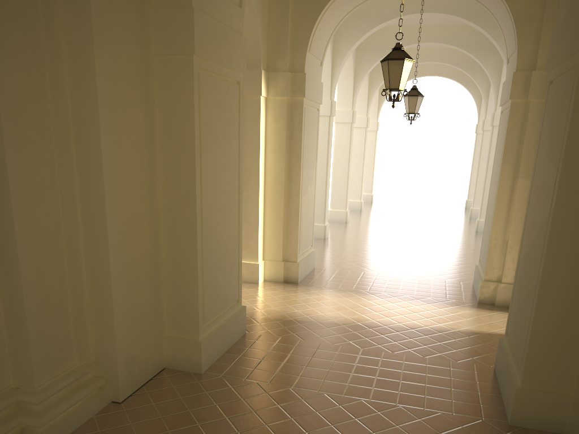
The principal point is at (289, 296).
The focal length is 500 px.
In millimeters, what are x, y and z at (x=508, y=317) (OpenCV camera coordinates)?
(2745, 275, 6203)

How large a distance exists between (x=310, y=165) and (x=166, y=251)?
5.37 m

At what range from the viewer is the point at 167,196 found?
5595mm

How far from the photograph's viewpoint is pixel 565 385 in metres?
4.94

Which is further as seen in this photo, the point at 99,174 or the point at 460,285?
the point at 460,285

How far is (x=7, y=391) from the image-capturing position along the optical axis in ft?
14.8

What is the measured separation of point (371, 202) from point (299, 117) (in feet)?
55.9

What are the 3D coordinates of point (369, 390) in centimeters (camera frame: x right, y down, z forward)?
(94, 110, 580)

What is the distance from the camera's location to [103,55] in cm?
443

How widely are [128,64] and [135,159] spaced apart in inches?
35.0

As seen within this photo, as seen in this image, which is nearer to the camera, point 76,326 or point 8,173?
point 8,173

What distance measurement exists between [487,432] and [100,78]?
5.01m

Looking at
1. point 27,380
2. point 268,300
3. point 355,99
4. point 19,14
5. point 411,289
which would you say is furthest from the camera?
point 355,99

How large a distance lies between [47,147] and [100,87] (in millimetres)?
721

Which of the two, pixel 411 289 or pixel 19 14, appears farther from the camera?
pixel 411 289

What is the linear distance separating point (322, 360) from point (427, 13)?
10.9 meters

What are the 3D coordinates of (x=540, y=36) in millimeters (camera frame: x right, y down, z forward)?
(4028, -4171, 7955)

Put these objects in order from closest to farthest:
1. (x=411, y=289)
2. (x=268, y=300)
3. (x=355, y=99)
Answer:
(x=268, y=300)
(x=411, y=289)
(x=355, y=99)

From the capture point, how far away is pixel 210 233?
234 inches

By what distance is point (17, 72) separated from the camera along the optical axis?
3974 mm

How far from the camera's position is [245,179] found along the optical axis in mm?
9557

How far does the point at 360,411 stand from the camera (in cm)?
533

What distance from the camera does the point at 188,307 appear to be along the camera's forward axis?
592 centimetres
